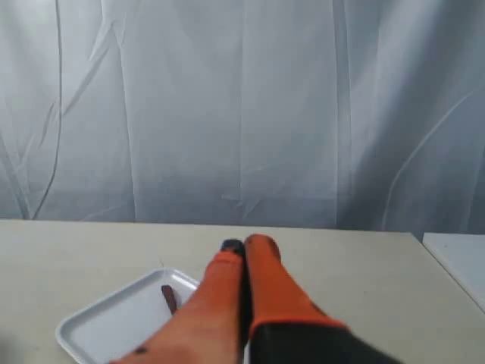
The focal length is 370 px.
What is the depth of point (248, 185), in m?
0.869
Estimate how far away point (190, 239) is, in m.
0.706
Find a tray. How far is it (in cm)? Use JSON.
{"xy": [114, 323], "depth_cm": 49.5}
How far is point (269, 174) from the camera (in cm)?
85.8
